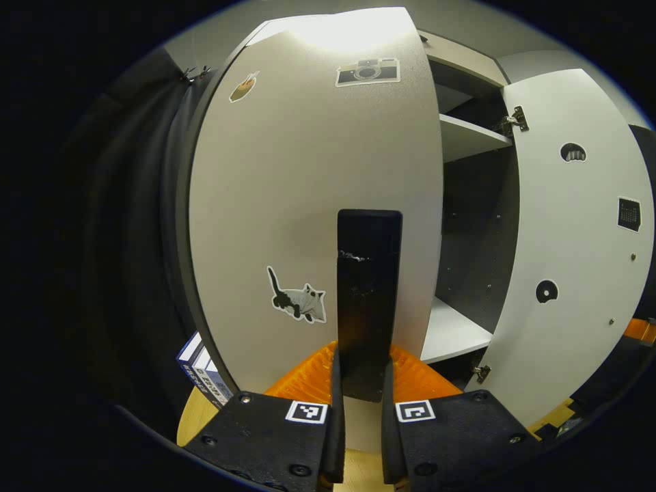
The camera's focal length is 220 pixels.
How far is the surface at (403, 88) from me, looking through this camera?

10.9 centimeters

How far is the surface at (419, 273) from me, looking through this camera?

12.7 centimeters

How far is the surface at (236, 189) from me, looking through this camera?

13.7 centimeters

